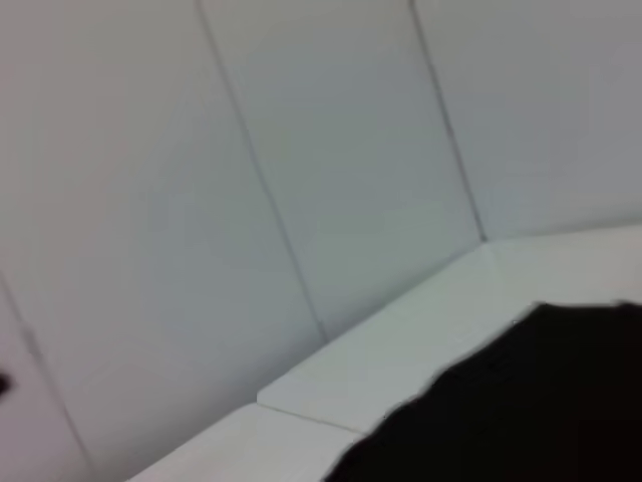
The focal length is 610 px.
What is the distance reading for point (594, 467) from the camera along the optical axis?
18.44 inches

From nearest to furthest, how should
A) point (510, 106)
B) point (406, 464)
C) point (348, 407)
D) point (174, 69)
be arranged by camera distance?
point (406, 464)
point (348, 407)
point (174, 69)
point (510, 106)

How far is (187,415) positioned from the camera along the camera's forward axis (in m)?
0.886

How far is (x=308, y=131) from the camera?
0.994 metres

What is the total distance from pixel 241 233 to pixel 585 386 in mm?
539

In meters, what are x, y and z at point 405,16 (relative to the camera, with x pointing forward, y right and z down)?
(1.087, 0.140, -0.401)

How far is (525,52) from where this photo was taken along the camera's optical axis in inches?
38.99

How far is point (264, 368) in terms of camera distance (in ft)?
3.147

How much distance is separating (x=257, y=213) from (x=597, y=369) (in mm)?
539

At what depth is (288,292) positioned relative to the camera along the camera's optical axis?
982 millimetres

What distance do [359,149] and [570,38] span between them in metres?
0.365

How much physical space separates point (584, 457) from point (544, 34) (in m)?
0.698

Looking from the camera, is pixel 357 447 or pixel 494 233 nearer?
pixel 357 447

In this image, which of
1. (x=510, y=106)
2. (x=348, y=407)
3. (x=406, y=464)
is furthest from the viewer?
(x=510, y=106)

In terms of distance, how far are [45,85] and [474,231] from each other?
2.571ft

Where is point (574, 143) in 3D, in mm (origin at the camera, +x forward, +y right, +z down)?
(992, 400, -161)

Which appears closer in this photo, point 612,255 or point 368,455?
point 368,455

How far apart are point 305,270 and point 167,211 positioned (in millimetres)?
250

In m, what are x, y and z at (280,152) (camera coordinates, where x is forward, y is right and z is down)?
(0.968, -0.074, -0.144)

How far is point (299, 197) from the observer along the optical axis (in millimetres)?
990

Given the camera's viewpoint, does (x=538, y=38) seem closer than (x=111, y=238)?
No

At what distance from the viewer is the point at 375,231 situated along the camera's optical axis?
1074 mm

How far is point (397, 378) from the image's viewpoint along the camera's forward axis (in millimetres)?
757
